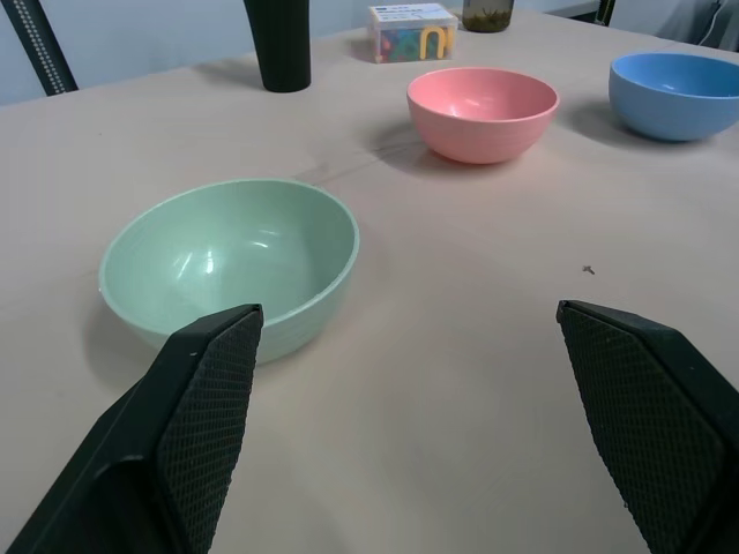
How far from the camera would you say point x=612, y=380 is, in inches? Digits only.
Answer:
3.2
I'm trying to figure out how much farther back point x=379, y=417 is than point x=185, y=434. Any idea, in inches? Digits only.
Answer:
6.4
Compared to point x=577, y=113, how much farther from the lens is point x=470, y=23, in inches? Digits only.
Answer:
10.7
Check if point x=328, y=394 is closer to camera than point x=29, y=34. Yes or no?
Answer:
Yes
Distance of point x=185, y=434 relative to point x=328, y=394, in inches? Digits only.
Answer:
6.9
